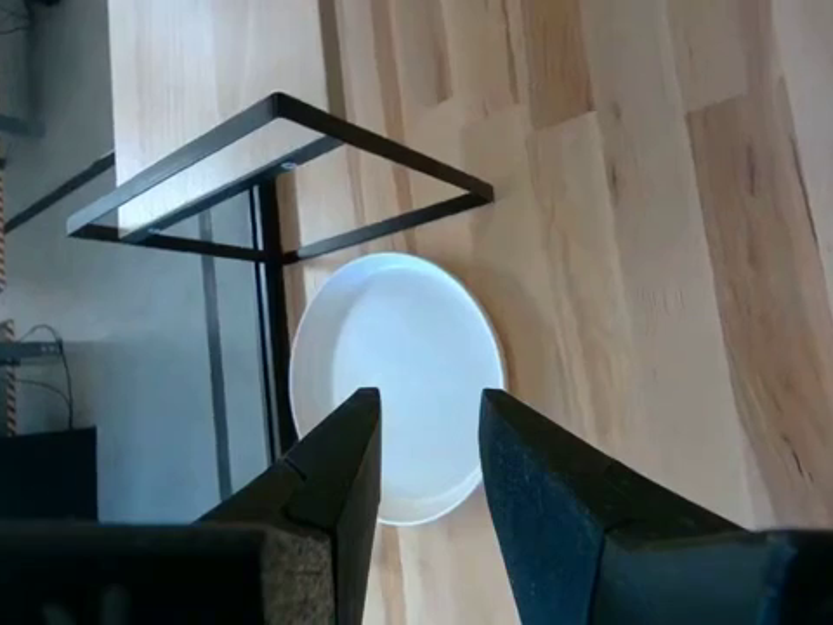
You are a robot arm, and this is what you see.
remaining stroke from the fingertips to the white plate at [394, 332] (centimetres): 28.7
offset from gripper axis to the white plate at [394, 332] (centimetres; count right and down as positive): -0.4, 9.5
